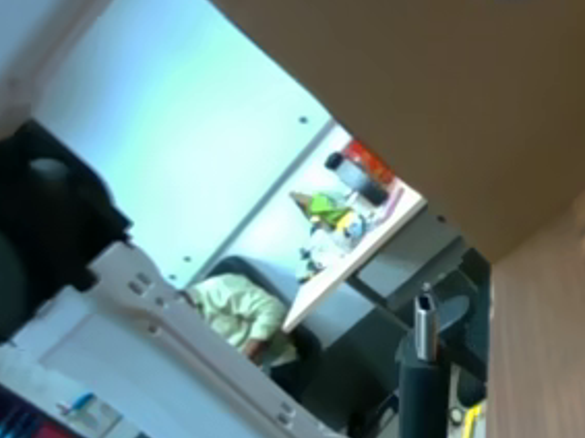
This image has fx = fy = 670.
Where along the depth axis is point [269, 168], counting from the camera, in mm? 2385 mm.
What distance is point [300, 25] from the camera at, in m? 0.797 m.
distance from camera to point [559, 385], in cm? 55.9 cm.
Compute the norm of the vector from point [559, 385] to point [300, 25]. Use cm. 49.3 cm.
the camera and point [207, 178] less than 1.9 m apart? No.
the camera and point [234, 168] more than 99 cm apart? Yes.
